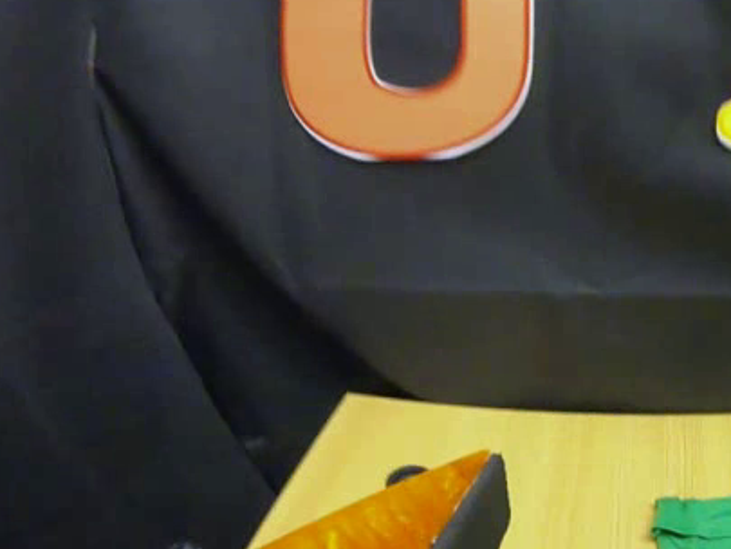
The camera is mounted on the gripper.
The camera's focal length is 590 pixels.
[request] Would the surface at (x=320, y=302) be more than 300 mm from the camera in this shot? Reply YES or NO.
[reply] YES.
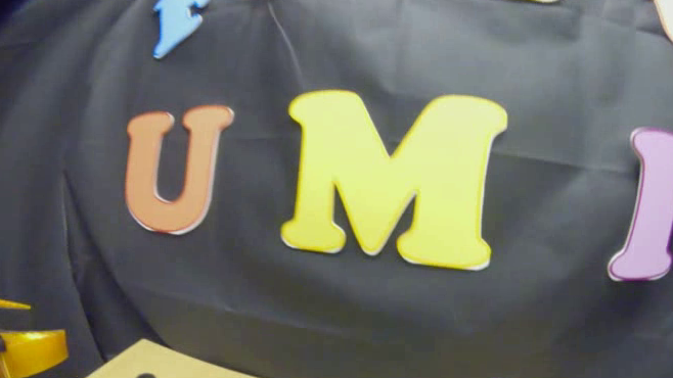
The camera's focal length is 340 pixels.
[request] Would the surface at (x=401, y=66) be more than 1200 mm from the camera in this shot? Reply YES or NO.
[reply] NO.
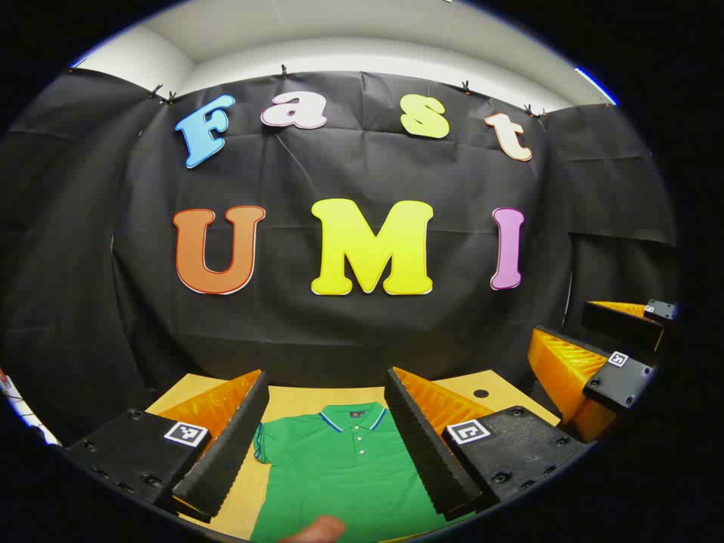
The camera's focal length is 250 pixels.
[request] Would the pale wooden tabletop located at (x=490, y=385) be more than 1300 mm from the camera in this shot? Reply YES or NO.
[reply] NO.
